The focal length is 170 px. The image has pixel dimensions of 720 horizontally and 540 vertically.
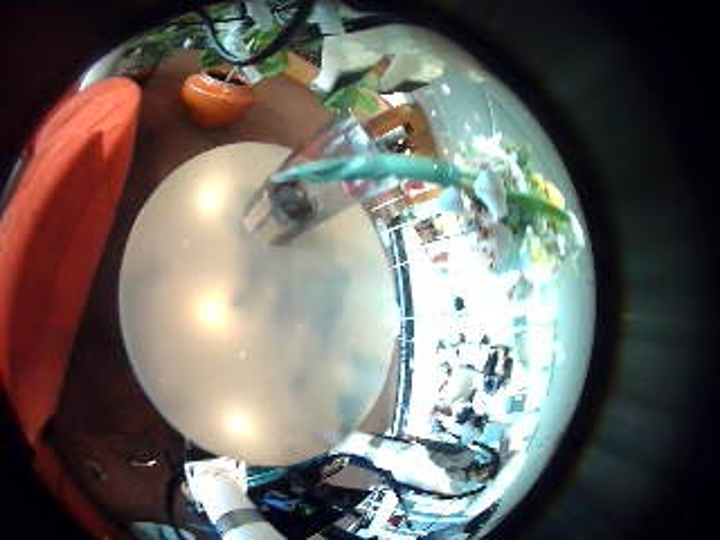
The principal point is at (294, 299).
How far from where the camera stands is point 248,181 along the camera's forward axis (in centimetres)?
30.7

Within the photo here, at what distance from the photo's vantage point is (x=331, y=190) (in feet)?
0.655

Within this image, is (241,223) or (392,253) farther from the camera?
(392,253)

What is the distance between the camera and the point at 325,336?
39.1 cm

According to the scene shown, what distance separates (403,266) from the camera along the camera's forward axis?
2.788 meters

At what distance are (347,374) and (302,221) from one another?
404mm

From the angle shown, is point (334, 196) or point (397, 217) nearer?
point (334, 196)

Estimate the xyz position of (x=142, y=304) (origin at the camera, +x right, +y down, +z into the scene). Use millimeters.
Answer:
(-205, 7, 181)

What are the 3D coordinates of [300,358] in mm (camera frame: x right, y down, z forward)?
(15, 123, 338)

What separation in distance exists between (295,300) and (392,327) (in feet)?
1.836

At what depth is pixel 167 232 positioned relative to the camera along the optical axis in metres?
0.208

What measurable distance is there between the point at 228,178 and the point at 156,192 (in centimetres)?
14.3

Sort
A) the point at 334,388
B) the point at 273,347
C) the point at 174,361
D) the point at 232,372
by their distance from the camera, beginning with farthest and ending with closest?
1. the point at 334,388
2. the point at 273,347
3. the point at 232,372
4. the point at 174,361

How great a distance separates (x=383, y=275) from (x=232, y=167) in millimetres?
664

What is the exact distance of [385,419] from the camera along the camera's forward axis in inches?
88.01

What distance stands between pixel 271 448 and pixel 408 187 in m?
4.041

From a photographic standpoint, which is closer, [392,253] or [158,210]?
[158,210]

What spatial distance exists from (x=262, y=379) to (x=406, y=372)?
10.472 feet

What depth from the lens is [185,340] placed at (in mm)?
213

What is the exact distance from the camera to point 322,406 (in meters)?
0.362

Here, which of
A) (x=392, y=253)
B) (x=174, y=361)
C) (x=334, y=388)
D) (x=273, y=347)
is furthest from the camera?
(x=392, y=253)

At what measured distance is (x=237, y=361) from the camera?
0.842 ft

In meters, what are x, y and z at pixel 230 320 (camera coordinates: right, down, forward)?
(-0.100, 0.034, 0.259)
